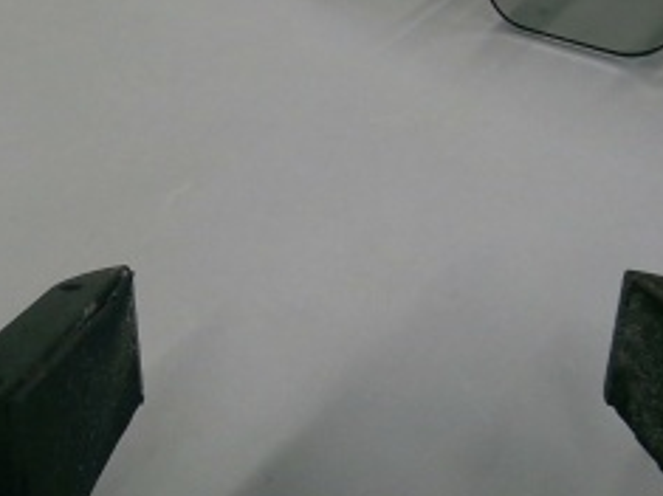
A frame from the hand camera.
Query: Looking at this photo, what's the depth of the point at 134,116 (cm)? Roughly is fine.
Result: Around 20cm.
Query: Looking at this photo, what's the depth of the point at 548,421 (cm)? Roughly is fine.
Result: Around 12cm.
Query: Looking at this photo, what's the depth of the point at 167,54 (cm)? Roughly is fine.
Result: Around 22cm.
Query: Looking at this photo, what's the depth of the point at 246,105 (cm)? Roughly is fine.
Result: Around 19cm.
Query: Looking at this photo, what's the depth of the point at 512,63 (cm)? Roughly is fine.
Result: Around 19cm.
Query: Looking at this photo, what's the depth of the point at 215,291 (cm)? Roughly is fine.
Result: Around 15cm.
